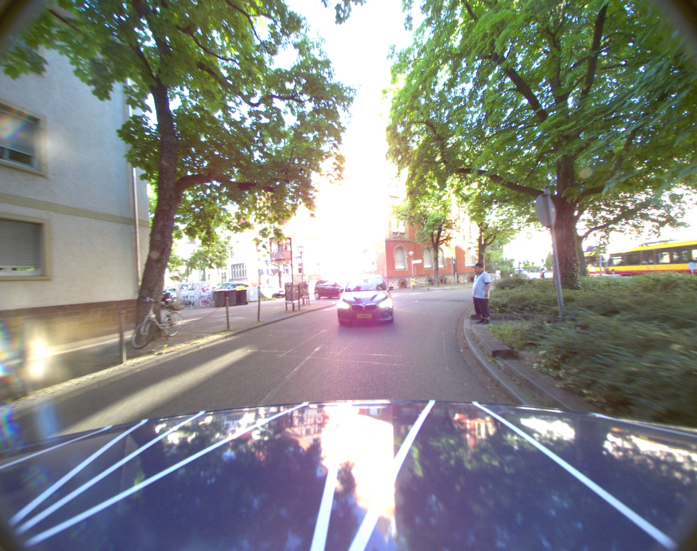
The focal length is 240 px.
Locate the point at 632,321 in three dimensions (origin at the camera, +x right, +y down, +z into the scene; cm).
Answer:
(341, 52, 296)

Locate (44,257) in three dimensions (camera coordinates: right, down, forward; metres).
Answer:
(-8.87, -0.60, 7.12)

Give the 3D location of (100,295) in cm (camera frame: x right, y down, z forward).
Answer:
(-845, 57, 831)

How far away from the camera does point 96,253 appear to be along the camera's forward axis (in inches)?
324

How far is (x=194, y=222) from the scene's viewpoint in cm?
986

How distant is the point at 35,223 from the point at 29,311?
8.05 feet

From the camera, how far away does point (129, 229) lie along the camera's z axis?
9.17 m

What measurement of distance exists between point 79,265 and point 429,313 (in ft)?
40.7

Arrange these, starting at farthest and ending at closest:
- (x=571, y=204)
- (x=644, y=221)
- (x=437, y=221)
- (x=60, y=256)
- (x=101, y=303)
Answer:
(x=437, y=221)
(x=644, y=221)
(x=571, y=204)
(x=101, y=303)
(x=60, y=256)

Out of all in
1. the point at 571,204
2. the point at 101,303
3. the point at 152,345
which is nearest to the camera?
the point at 152,345

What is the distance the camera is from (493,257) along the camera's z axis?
35.5 meters

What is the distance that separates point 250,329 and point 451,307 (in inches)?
347

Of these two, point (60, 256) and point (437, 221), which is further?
point (437, 221)

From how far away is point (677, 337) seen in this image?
2.61 meters

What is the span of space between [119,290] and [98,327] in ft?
4.44

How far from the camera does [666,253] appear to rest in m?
25.5

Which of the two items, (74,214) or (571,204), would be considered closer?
(74,214)

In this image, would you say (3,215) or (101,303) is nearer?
(3,215)

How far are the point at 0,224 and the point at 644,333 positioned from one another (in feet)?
43.6

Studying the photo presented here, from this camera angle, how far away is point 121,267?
8904 millimetres

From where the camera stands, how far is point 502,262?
3852 centimetres

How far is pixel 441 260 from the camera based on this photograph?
3030 cm

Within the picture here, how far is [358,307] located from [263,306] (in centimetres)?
975
